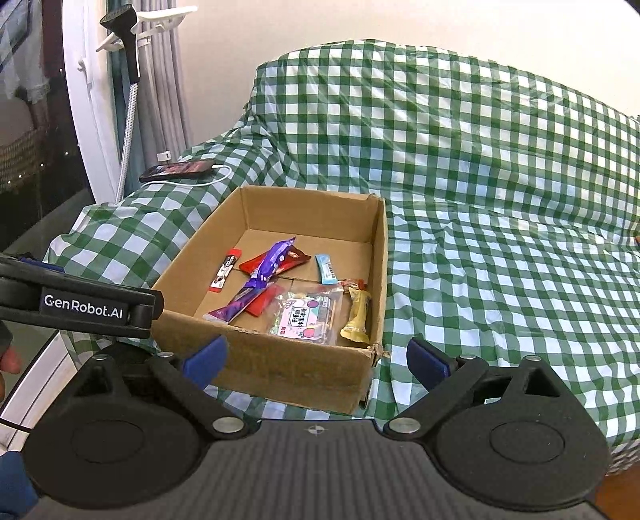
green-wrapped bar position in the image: Not visible.
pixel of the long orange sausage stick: Can't see any long orange sausage stick.
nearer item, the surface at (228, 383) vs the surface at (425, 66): surface at (228, 383)
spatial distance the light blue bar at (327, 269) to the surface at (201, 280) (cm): 20.8
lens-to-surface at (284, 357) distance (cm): 29.9
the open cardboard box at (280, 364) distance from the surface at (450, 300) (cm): 33.3
